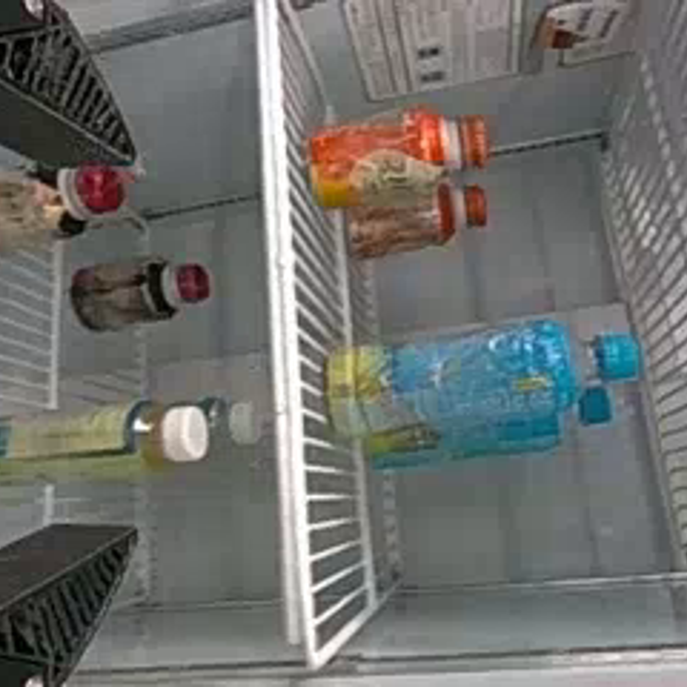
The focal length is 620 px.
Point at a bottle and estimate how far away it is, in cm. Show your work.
Location: (130, 293)
Edges: (72, 302), (208, 283)
Size in pixels = √((208 - 72)² + (302 - 283)²) = 137 px
Real size ≈ 13.3 cm
Distance = focal length · real size / size in pixels = 620 · 13.3 / 137 = 60.2 cm
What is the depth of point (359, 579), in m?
0.505
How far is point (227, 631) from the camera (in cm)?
47.8
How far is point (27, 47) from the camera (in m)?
0.119
